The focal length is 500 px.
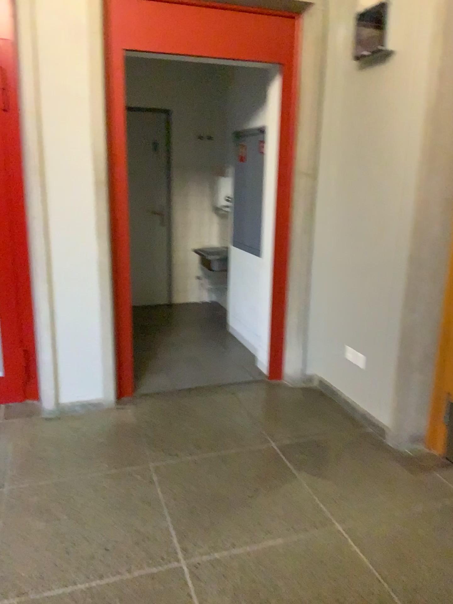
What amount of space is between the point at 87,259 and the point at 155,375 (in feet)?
3.67

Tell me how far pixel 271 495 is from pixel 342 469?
1.44ft

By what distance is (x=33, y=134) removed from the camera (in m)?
2.67

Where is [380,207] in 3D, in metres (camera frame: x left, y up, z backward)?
(-0.86, 0.49, -2.81)

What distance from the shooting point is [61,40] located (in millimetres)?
2582

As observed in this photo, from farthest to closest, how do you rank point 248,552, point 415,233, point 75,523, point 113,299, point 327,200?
point 327,200 → point 113,299 → point 415,233 → point 75,523 → point 248,552

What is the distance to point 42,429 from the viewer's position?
111 inches

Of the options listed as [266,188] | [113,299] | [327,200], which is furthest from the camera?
[266,188]

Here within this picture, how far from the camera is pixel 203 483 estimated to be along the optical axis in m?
2.38

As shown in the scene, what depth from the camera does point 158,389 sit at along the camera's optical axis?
3402 mm

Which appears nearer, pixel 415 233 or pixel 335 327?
pixel 415 233

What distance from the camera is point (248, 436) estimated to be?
2.83 metres

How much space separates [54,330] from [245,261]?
181 cm

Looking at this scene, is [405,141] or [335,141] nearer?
[405,141]

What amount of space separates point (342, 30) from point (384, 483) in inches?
98.3

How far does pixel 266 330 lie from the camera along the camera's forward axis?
3.60m

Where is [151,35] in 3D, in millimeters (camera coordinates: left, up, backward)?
(417, 1454, -2814)

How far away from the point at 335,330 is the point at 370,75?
1553mm

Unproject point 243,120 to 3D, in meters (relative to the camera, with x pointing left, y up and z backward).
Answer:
(-0.14, 1.43, -4.11)

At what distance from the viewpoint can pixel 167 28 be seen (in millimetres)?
2834

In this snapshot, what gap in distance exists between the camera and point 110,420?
296cm

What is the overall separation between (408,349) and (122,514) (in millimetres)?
1596

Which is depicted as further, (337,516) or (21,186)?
(21,186)
